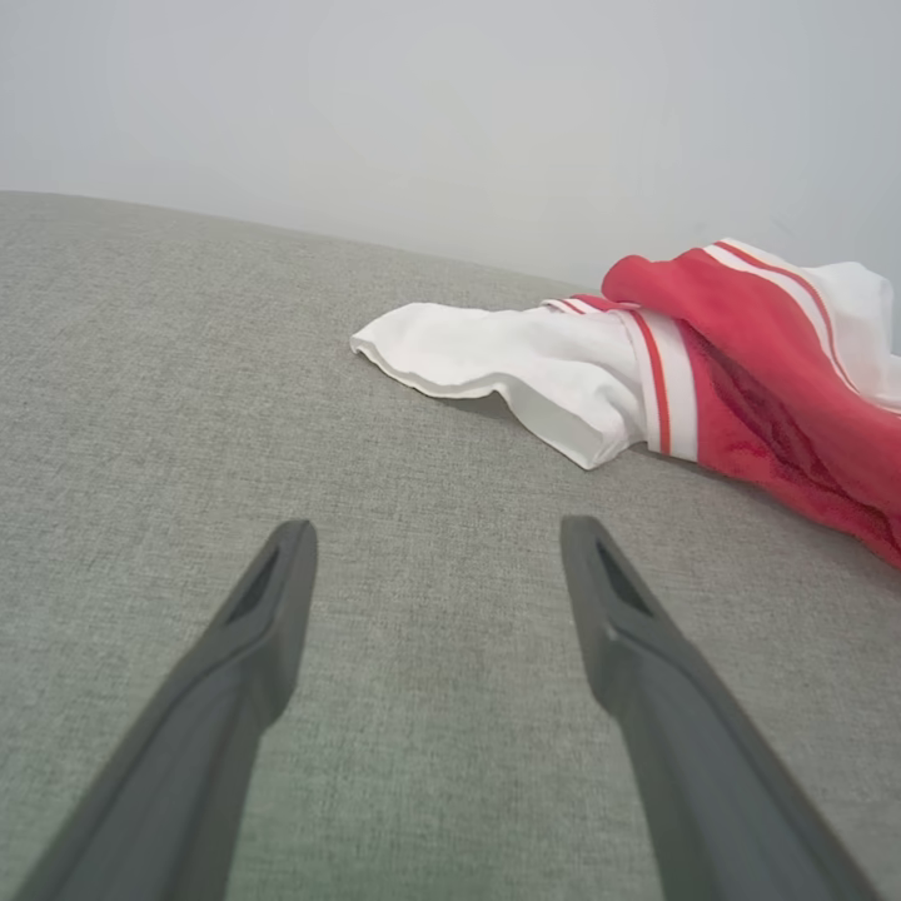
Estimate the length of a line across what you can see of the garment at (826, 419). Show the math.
Physical size: about 9.4 cm
Edges: (793, 508), (880, 275)
Apparent size = sqrt((880 - 793)^2 + (508 - 275)^2) = 249 px
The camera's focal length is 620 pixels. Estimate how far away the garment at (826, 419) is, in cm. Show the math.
Depth = focal length * physical size / apparent size = 620 * 9.4 / 249 = 23.4 cm
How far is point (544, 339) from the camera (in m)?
0.249
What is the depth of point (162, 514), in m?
0.190
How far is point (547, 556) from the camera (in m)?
0.201
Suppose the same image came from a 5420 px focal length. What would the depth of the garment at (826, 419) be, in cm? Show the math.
Depth = focal length * physical size / apparent size = 5420 * 9.4 / 249 = 204.6 cm
